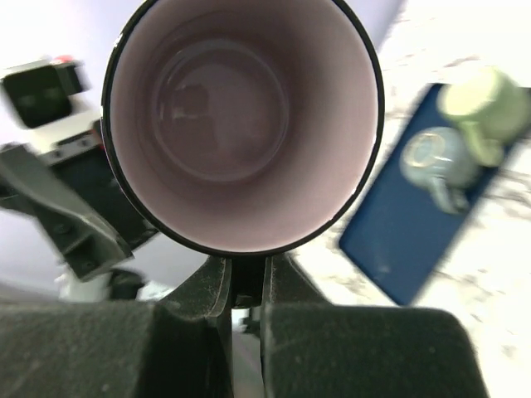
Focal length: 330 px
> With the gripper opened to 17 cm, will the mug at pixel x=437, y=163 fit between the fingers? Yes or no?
yes
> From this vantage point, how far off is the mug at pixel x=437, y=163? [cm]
44.2 cm
